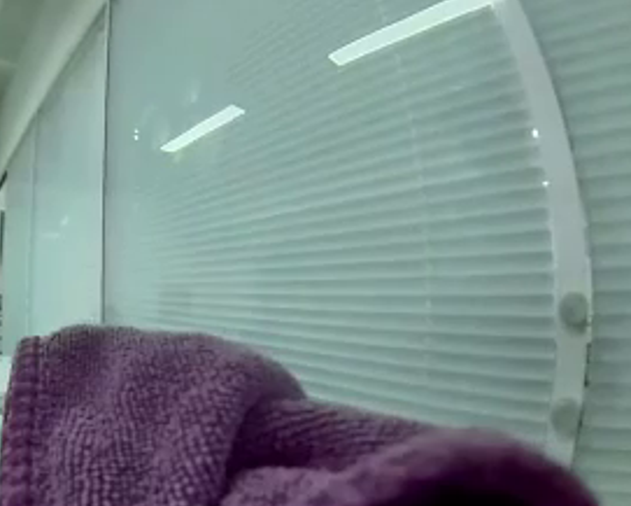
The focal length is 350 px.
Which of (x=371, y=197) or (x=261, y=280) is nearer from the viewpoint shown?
(x=371, y=197)

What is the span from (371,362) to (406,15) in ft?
1.643

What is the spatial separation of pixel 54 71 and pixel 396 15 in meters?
1.866

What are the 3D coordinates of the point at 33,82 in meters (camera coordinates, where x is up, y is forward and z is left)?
(1.254, 1.740, 1.788)

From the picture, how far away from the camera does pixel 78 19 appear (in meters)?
1.263

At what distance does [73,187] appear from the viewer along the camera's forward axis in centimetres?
119.1

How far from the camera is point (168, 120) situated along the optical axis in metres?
0.828

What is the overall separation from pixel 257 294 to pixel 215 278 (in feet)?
0.381

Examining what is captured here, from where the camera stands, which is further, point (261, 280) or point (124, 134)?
point (124, 134)

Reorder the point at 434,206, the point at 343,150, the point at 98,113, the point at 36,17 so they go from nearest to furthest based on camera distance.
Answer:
the point at 434,206 < the point at 343,150 < the point at 98,113 < the point at 36,17

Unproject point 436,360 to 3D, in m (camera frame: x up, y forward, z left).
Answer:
(-0.133, 0.479, -0.161)

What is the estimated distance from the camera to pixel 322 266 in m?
0.581

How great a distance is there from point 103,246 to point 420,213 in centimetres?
95.7

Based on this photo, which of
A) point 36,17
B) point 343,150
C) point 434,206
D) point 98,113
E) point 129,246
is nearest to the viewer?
point 434,206

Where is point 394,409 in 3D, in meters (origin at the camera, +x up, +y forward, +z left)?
(-0.209, 0.498, -0.120)

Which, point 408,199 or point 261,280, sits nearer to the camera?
point 408,199

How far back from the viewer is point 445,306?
1.572 ft

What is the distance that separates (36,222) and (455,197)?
2.014 metres

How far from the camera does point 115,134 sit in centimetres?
100.5

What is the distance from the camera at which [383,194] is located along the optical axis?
53.4cm

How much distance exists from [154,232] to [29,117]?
194.0 cm

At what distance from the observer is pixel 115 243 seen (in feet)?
3.155

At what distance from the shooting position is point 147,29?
918 mm
